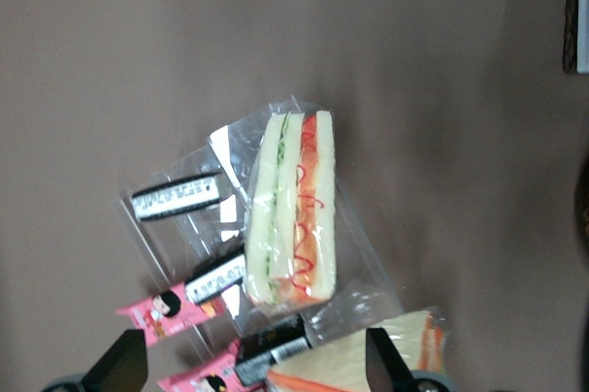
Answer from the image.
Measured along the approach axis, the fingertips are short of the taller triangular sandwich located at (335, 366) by 11.7 cm.
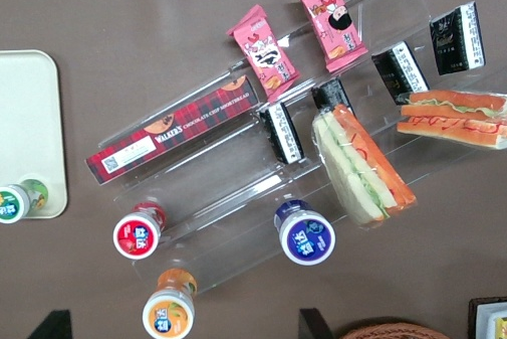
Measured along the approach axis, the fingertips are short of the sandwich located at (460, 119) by 24.8 cm.
